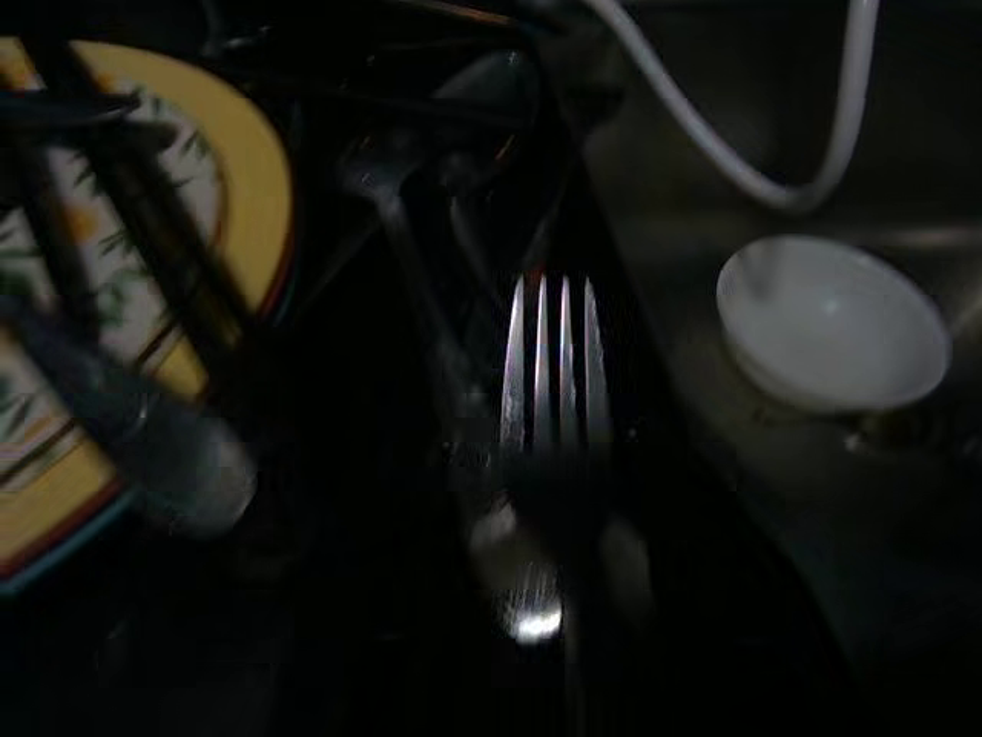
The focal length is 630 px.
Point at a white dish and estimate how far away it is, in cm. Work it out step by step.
Location: (830, 329)
Endpoints: (723, 323), (942, 323)
Size in the image = 942 - 723 = 219 px
Actual size: about 14.3 cm
Depth = focal length * actual size / size in the image = 630 * 14.3 / 219 = 41.1 cm
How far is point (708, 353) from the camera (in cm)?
41.8
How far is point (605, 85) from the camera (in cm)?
36.6
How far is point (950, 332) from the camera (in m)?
0.427
